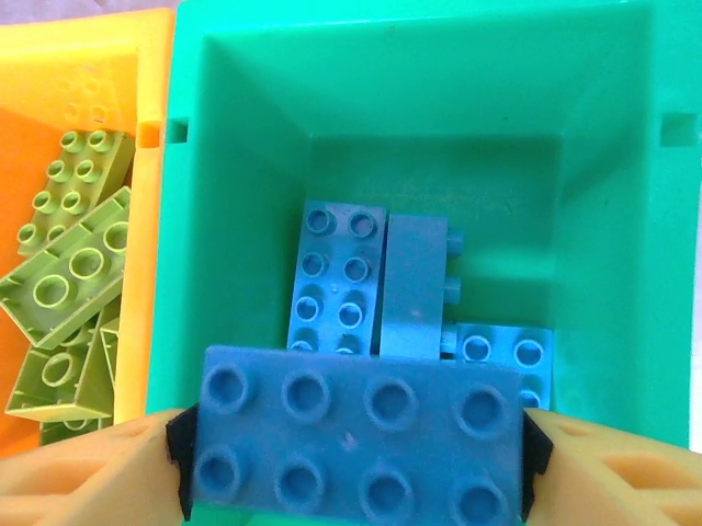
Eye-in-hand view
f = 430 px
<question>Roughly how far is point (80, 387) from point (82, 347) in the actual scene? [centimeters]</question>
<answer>The real-world distance between point (80, 387) and point (82, 347) is approximately 2.0 centimeters.</answer>
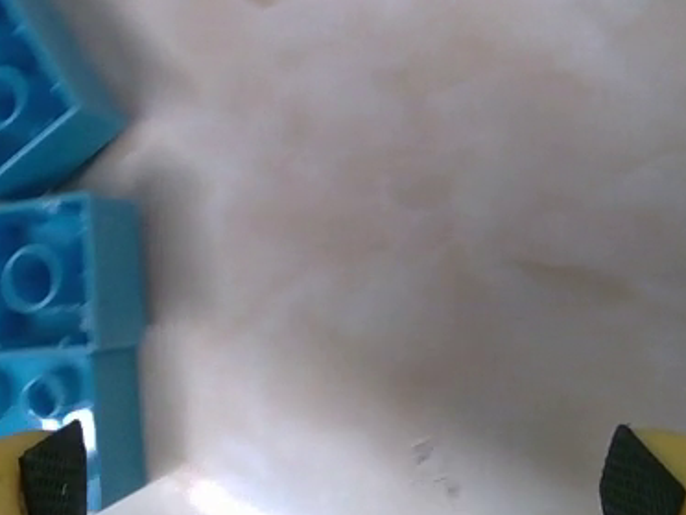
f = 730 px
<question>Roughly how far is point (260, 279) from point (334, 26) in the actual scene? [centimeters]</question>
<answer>The real-world distance between point (260, 279) and point (334, 26) is approximately 5.8 centimeters.</answer>
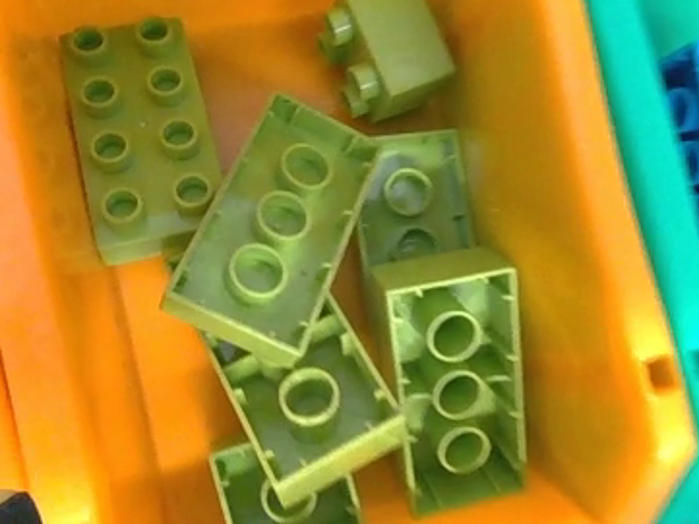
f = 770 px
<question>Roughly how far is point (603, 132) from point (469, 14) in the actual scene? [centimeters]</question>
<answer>The real-world distance between point (603, 132) and point (469, 14) is approximately 5.3 centimeters.</answer>
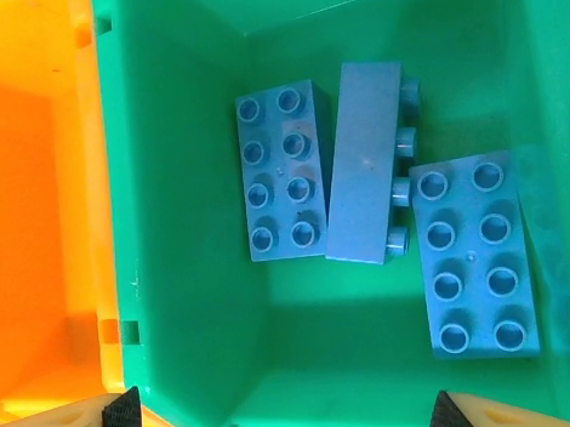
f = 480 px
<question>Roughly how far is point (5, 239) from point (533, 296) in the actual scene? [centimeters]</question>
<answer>The real-world distance between point (5, 239) and point (533, 296) is approximately 22.4 centimeters.</answer>
